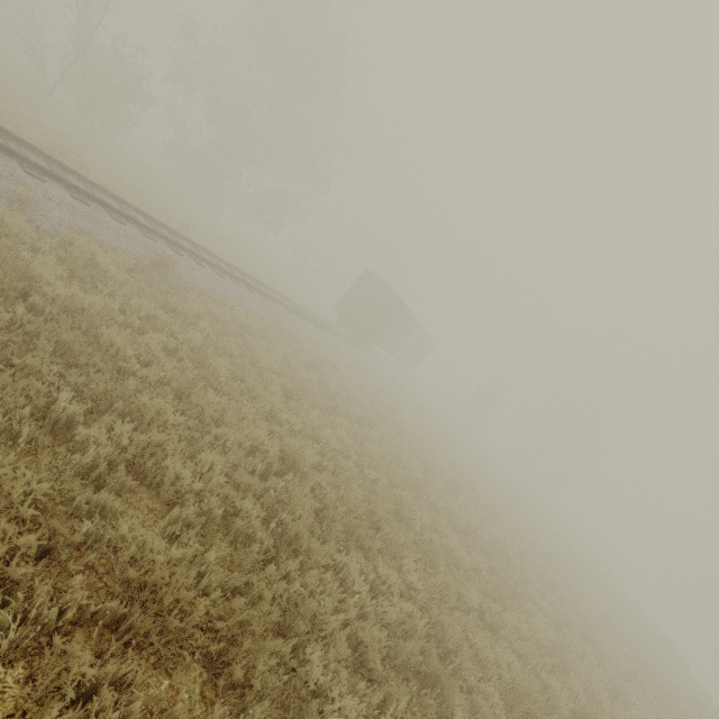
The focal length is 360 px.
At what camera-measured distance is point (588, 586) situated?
55.3ft

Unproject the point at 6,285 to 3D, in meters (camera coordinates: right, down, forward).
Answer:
(-4.76, -0.99, 4.85)

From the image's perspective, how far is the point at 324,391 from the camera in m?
12.8

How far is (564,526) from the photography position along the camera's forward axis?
109ft

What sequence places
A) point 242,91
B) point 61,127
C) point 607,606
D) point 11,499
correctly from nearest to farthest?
point 11,499 < point 61,127 < point 607,606 < point 242,91

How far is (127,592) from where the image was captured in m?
3.18

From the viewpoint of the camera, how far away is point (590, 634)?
1108cm

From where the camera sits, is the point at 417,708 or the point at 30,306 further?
the point at 30,306

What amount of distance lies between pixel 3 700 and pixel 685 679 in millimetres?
25126

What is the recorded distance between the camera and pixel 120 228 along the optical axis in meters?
9.82

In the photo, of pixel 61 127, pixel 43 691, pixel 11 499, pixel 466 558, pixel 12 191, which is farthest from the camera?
pixel 61 127

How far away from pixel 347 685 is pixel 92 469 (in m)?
3.64

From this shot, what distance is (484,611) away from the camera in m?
8.00

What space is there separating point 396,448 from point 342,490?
6575 mm

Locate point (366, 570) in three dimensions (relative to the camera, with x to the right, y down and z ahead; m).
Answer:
(0.12, 3.51, 5.99)

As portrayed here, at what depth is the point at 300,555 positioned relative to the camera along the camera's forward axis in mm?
5000

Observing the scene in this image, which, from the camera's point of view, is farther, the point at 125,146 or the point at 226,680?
the point at 125,146

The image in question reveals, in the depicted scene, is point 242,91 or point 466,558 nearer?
point 466,558

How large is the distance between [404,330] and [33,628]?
2864 cm

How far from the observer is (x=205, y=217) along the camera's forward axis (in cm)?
2842

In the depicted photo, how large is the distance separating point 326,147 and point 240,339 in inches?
1143
